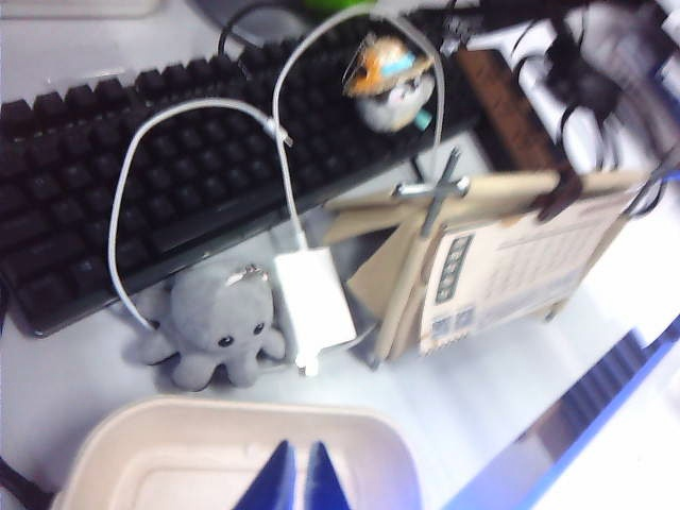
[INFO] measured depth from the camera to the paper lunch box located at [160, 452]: 278 mm
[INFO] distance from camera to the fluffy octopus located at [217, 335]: 267 mm
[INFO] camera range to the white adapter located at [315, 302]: 321 mm
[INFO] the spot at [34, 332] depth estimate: 269 mm
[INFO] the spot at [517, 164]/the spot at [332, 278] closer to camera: the spot at [332, 278]
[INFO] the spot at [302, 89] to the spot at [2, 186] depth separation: 119 mm
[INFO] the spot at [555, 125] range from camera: 584 mm
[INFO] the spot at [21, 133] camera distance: 292 mm
